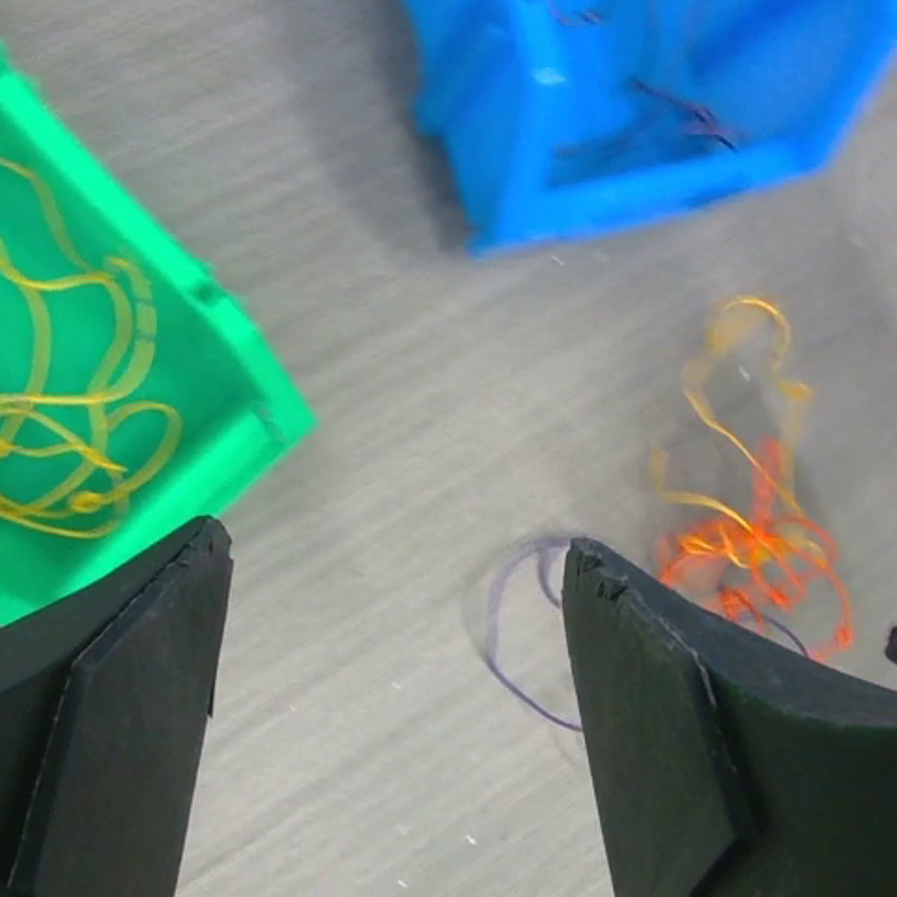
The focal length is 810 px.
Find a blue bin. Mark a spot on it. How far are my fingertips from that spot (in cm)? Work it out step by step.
Where the fingertips would meet: at (394, 550), depth ≈ 14.9 cm
Blue bin: at (617, 111), depth ≈ 36.6 cm
Ahead = object depth - fingertip depth = 36.6 - 14.9 = 21.7 cm
Right of the fingertips ≈ 9.7 cm
Down from the fingertips ≈ -17.3 cm
Total distance = sqrt(ahead^2 + right^2 + down^2) = sqrt(21.7^2 + 9.7^2 + (-17.3)^2) = 29.4 cm
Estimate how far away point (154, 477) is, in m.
0.309
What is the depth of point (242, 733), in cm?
32.9
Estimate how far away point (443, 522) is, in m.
0.350
